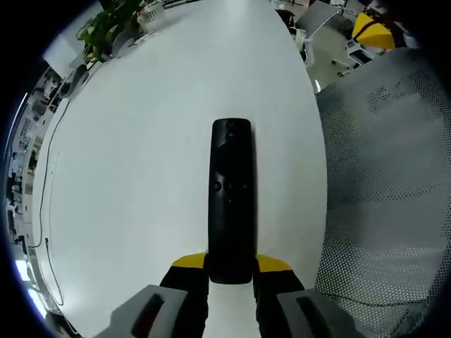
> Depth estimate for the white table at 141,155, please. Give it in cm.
The camera is 14.9 cm from the white table at 141,155.
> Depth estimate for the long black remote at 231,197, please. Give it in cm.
The camera is 11.4 cm from the long black remote at 231,197.
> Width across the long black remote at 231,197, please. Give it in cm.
Something like 3.8 cm.
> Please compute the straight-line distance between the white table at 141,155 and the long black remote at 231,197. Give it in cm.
11.9 cm or so.
